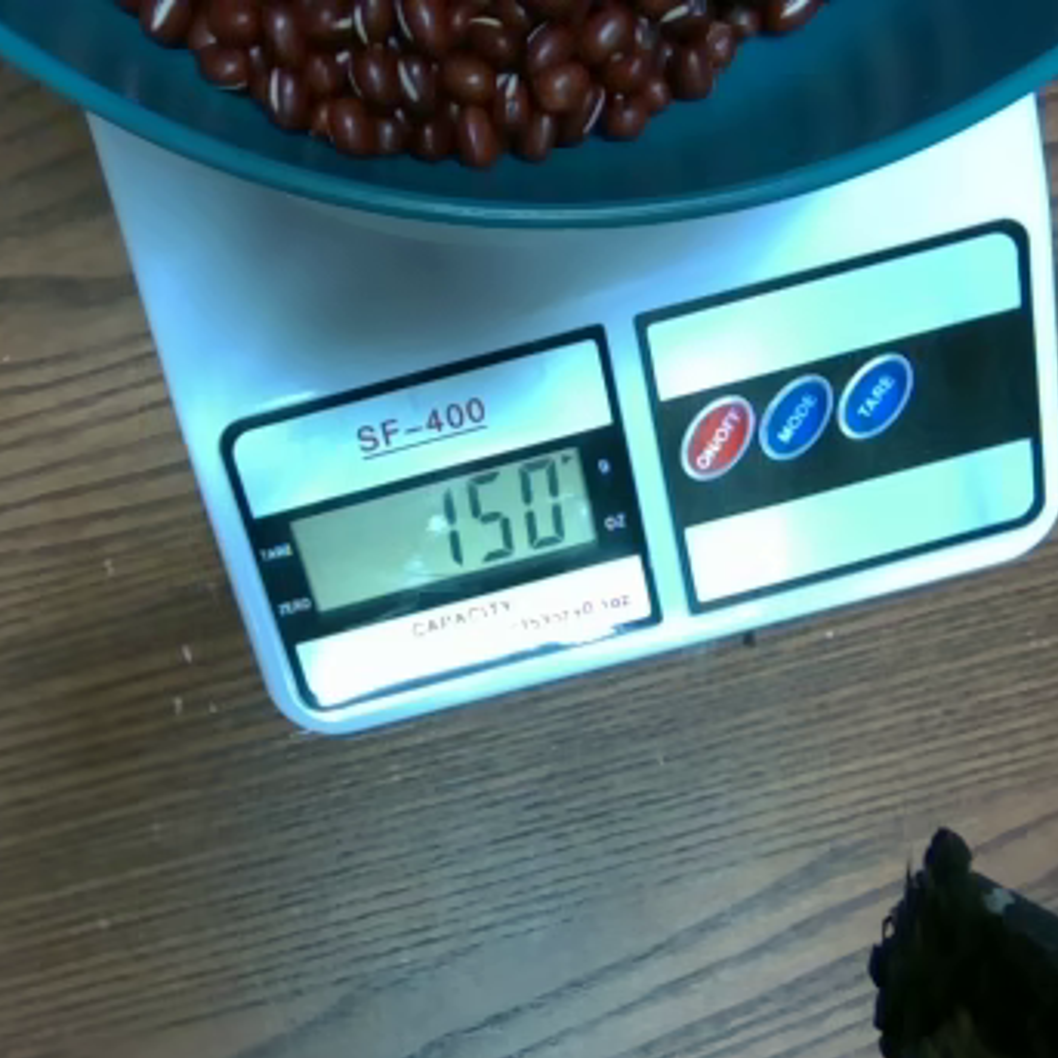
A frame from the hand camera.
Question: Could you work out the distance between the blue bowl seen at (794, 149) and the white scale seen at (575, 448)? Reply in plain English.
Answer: It's about 8.1cm.

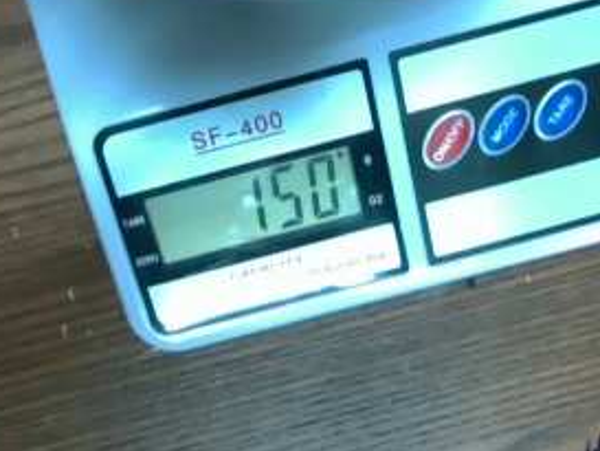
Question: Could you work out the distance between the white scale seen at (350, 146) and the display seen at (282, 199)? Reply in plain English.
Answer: It's about 2.1cm.

